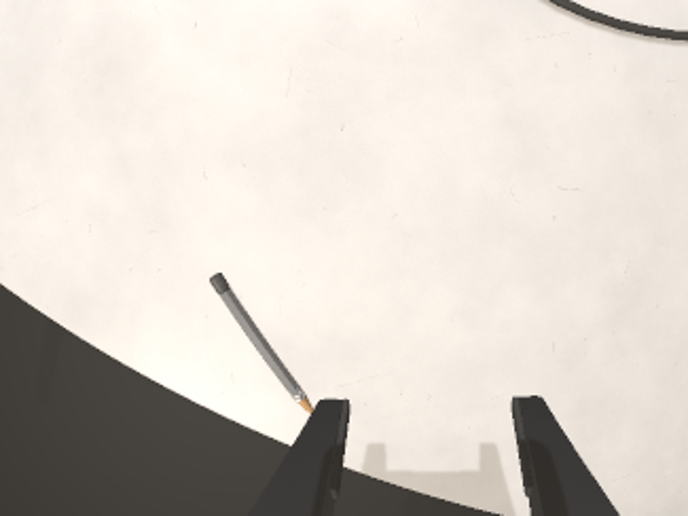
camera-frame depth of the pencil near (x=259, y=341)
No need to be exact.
22 cm

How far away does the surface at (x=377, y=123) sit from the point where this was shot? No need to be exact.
21 cm

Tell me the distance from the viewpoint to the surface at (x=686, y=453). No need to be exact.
25 cm

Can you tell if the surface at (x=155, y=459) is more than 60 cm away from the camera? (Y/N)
Y

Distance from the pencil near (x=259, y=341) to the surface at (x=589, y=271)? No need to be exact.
17 cm

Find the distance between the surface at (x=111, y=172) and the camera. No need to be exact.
21 cm

